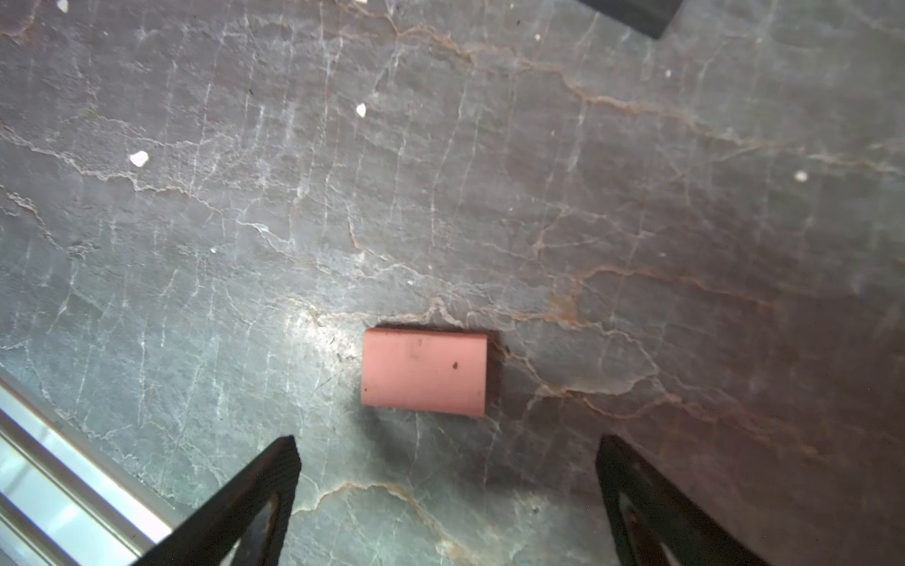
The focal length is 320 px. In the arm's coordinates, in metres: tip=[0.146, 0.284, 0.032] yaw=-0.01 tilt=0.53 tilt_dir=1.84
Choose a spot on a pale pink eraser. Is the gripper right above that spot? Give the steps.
Pale pink eraser: at (422, 370)
Spot straight below the gripper: (458, 426)
Error right in the image ≈ -0.011 m
Error up in the image ≈ 0.021 m
Image right, in the arm's axes = (cos(yaw), sin(yaw)) = (cos(-0.01), sin(-0.01)) = (1.000, -0.010)
Image up, in the arm's axes = (-sin(yaw), cos(yaw)) = (0.010, 1.000)
Move = error right · image right + error up · image up = -0.011 · (1.000, -0.010) + 0.021 · (0.010, 1.000) = (-0.011, 0.021) m
New position = tip + move = (0.146, 0.284) + (-0.011, 0.021) = (0.135, 0.305) m
Length of the move = √((-0.011)² + 0.021²) = 0.024 m
Lined up (within 0.02 m)? 0.024 ≥ 0.02, so no
